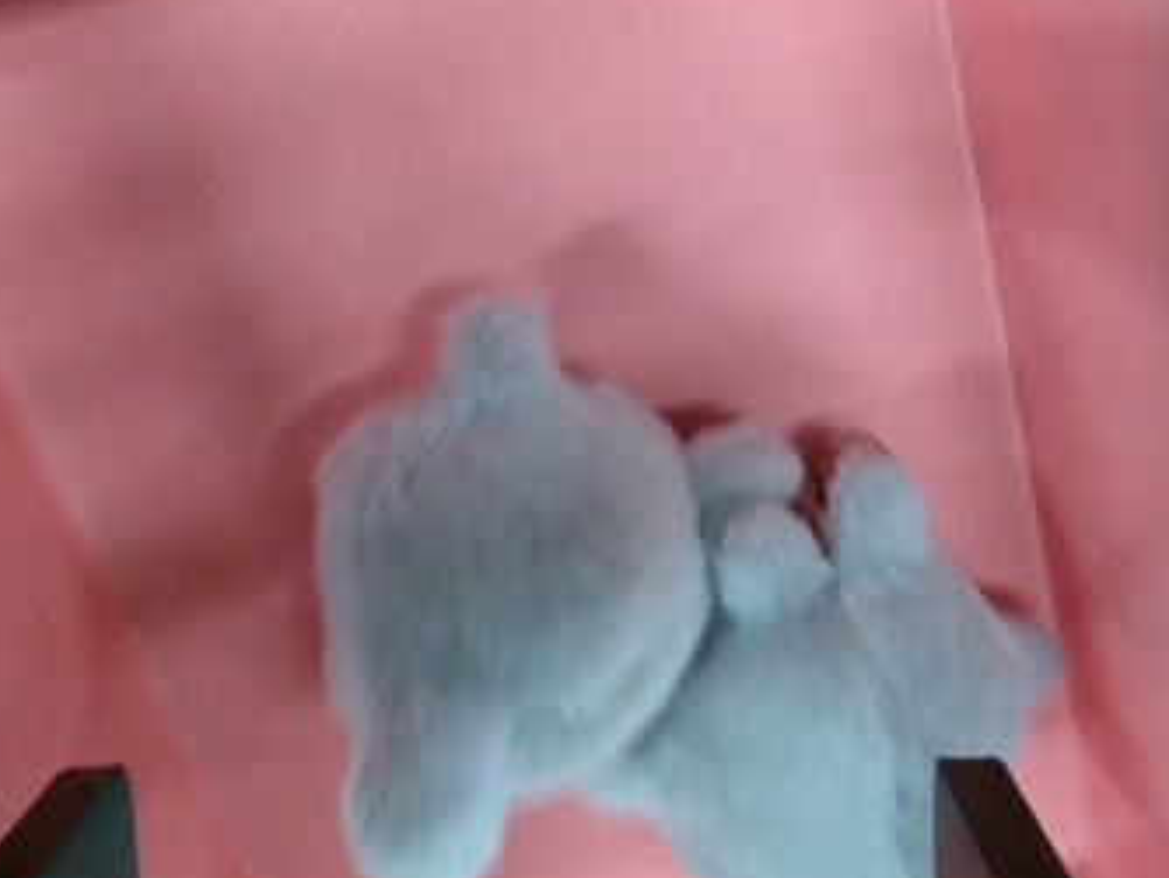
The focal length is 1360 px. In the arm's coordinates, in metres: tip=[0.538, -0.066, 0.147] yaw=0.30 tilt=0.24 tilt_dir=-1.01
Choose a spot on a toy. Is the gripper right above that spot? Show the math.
Toy: pixel (621, 652)
Where the gripper would land: (527, 402)
Gap right in the picture ~ 0.016 m
Gap up in the picture ~ -0.043 m
Picture right, in the arm's axes = (cos(yaw), sin(yaw)) = (cos(0.30), sin(0.30)) = (0.955, 0.296)
Picture up, in the arm's axes = (-sin(yaw), cos(yaw)) = (-0.296, 0.955)
Move = gap right * picture right + gap up * picture up = 0.016 * (0.955, 0.296) + (-0.043) * (-0.296, 0.955) = (0.028, -0.036) m
New position = tip + move = (0.538, -0.066) + (0.028, -0.036) = (0.566, -0.102) m
Distance to move = sqrt(0.028**2 + (-0.036)**2) = 0.046 m
Lined up (within 0.02 m)? 0.046 >= 0.02, so no
